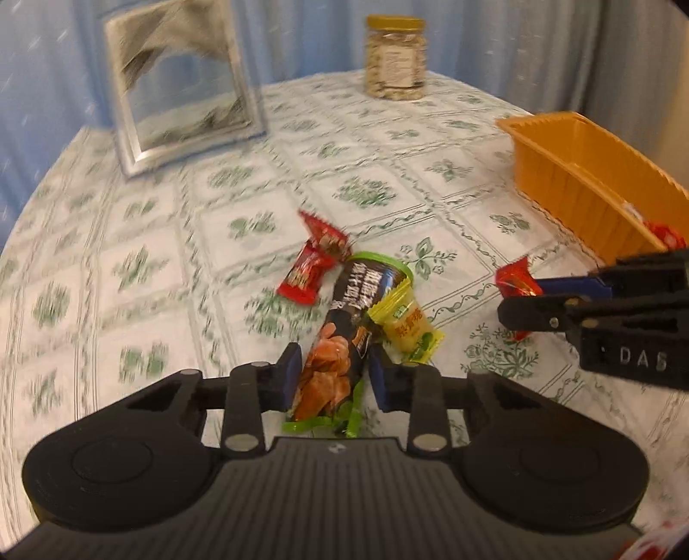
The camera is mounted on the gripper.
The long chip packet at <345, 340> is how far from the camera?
15.0 centimetres
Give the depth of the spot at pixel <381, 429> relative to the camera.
14.4 centimetres
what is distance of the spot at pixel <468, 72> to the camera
76.5 centimetres
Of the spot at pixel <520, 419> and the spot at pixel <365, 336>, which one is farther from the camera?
The spot at pixel <365, 336>
